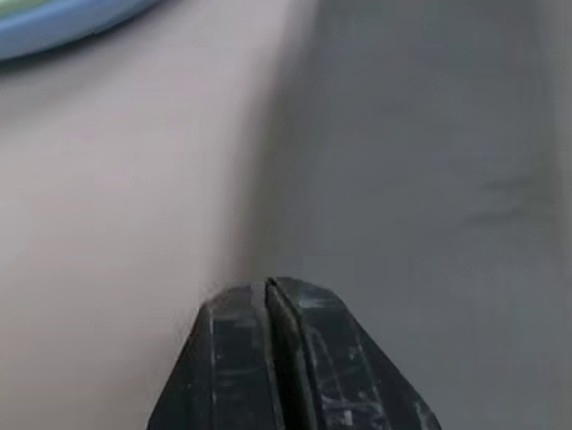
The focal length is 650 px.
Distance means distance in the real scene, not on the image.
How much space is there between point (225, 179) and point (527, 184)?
6.3cm

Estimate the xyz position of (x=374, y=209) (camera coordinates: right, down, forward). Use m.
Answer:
(0.016, -0.001, 0.123)

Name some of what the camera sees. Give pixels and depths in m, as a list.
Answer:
- blue plate (28, 20): 0.162 m

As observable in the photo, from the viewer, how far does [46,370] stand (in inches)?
5.05

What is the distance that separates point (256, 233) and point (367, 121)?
0.107 feet

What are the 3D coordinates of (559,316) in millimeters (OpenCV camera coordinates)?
(45, 17, 113)

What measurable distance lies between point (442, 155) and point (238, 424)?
0.08 meters

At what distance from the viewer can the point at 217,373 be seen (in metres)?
0.07

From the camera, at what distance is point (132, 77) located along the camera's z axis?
172mm

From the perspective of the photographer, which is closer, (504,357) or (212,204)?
(504,357)

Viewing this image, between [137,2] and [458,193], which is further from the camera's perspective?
[137,2]

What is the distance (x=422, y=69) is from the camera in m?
0.14

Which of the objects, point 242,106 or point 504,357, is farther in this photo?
point 242,106

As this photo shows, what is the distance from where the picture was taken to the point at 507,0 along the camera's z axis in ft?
0.54

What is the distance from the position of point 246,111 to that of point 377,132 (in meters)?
0.04

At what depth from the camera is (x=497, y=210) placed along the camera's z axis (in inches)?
4.77

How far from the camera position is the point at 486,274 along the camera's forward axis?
11.4 cm

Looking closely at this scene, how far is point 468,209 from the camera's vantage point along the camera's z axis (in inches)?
4.78
